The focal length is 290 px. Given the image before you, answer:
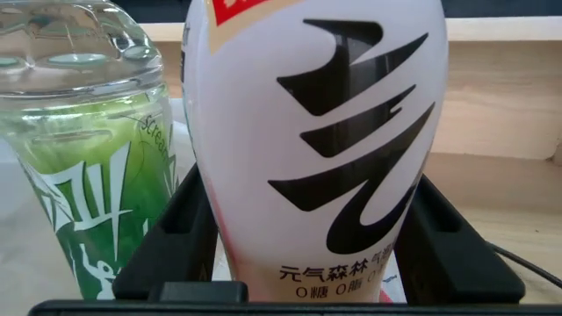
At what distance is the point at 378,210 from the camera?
71 mm

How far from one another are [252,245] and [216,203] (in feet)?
0.047

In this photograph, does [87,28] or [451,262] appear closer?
[451,262]

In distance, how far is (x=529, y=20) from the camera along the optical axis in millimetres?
241

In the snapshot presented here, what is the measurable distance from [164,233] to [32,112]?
0.068m

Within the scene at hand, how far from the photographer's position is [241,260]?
0.263 ft

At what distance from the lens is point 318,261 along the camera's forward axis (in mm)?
74

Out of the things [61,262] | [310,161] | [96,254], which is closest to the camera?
[310,161]

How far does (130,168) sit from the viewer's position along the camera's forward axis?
122mm

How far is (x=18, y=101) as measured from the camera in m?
0.097

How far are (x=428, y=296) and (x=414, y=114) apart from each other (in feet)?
0.163

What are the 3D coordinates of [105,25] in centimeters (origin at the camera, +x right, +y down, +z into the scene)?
(-6.5, -5.0, 10.7)

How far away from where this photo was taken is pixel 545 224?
10.93 inches

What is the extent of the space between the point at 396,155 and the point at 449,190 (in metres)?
0.320

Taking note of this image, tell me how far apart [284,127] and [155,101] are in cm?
8.9

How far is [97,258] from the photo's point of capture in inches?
5.32

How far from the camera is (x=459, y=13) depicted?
0.993 ft

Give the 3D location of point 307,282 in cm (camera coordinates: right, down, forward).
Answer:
(0.8, 3.4, 7.8)

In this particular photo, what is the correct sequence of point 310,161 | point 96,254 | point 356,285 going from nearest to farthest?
point 310,161 → point 356,285 → point 96,254

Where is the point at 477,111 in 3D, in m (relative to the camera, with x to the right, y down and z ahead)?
(0.266, -0.064, 0.384)

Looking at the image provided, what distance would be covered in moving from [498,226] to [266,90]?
31.9 cm

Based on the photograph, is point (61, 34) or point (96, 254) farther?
point (96, 254)
